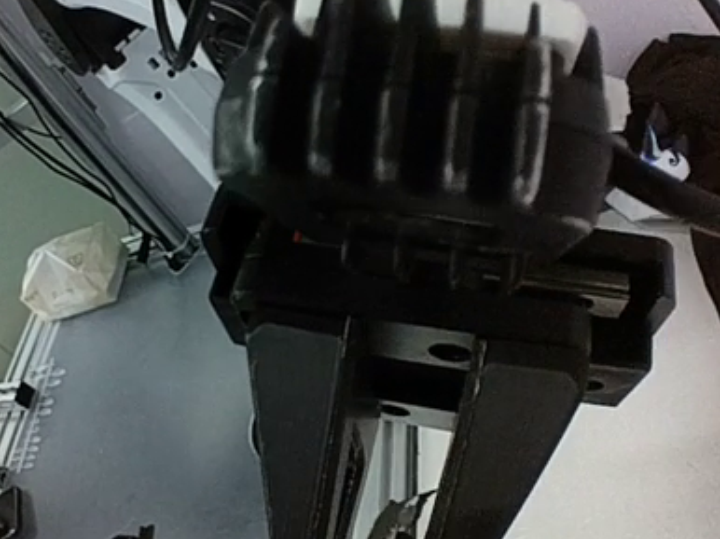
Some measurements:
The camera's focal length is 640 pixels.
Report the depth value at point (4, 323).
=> 1.700 m
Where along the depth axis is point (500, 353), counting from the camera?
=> 0.115 m
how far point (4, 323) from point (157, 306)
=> 1.232 m
